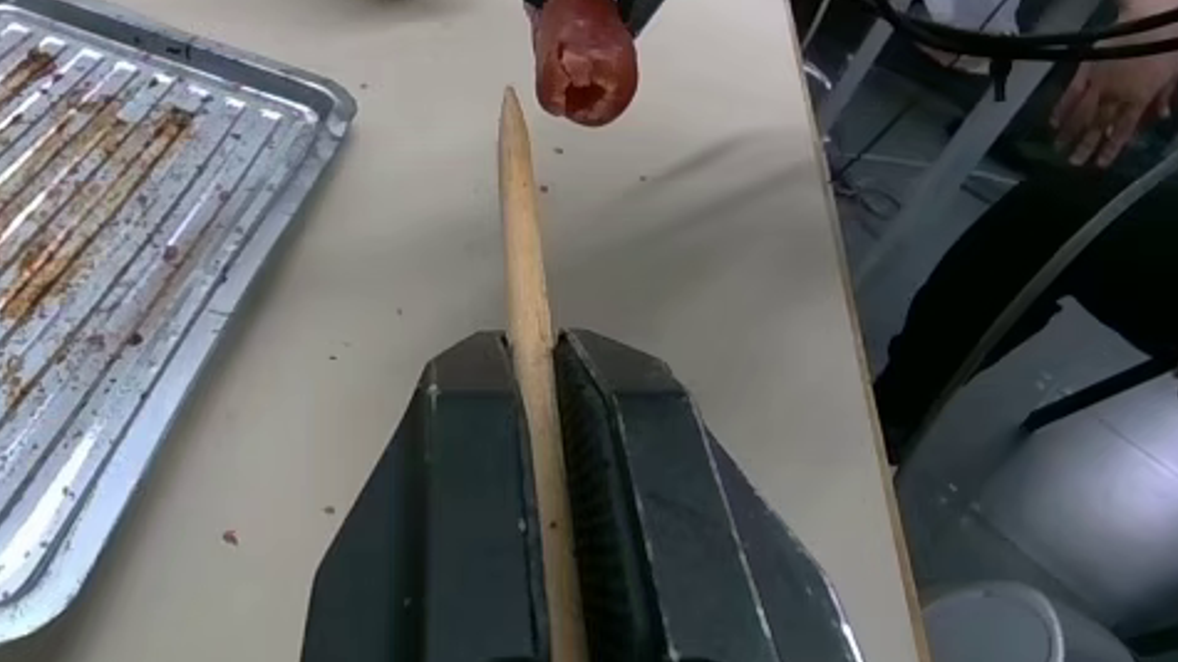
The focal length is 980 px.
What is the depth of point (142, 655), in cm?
17.8
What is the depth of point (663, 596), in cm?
6.1
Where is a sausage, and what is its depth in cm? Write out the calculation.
Position in the image: (589, 70)
Edges: (535, 39), (629, 32)
Size in the image = sqrt((629 - 535)^2 + (39 - 32)^2) = 94 px
Actual size ≈ 1.8 cm
Distance = focal length * actual size / size in the image = 980 * 1.8 / 94 = 18.8 cm
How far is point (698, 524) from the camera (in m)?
0.066
